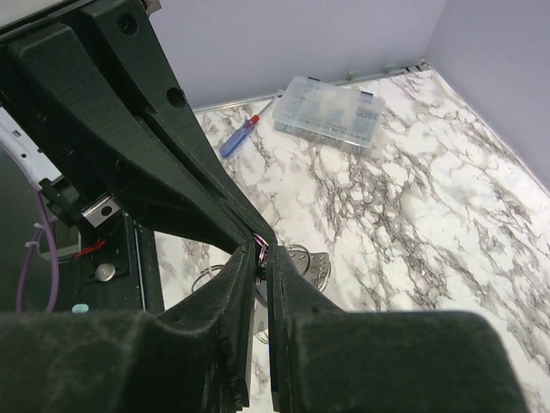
Quick one: point [21, 114] nearer the lens than point [305, 17]?
Answer:
yes
How far are point [301, 101] and point [76, 134] from each other? In inches, please.
Answer:
24 inches
Q: distance between point [437, 133] and point [198, 195]? In inches, please.
Answer:
27 inches
